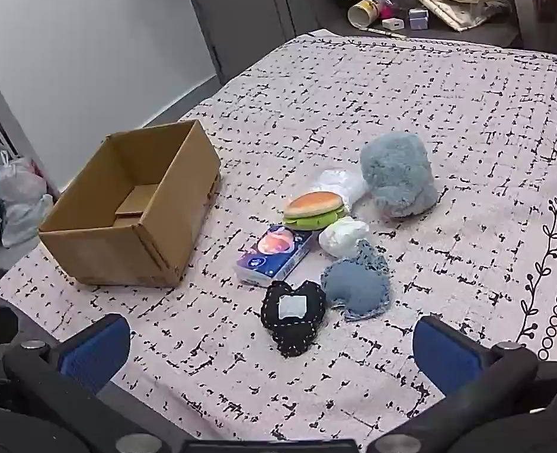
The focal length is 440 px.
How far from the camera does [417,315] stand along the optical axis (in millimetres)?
358

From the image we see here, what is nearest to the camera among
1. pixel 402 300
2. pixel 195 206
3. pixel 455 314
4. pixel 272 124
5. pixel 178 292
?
pixel 455 314

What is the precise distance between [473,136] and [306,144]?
0.23 metres

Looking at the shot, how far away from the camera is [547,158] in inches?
17.64

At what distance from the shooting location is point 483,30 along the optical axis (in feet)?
2.67

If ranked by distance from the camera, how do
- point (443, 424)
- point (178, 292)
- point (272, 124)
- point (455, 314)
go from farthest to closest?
point (272, 124), point (178, 292), point (455, 314), point (443, 424)

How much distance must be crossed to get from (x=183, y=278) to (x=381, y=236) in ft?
0.73

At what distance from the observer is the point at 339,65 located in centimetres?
76.4

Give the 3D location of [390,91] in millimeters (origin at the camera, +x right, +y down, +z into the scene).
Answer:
(176, -209, 652)

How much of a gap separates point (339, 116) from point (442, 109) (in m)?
0.16

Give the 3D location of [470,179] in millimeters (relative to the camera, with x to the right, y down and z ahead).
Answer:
(210, -49, 450)

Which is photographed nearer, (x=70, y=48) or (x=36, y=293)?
(x=36, y=293)

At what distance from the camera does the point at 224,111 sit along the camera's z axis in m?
0.74

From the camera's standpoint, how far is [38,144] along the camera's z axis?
1.42 m

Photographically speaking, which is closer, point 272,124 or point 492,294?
point 492,294

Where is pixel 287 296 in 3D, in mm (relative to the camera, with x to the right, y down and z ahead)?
(8, 61, 382)

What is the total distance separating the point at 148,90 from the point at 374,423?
1.70 metres

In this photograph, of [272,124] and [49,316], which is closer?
[49,316]

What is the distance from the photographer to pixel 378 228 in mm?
440

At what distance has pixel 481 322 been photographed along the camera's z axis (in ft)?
1.09

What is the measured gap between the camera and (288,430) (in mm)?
310

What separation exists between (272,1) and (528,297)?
59.05 inches

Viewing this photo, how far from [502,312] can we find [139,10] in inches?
67.47
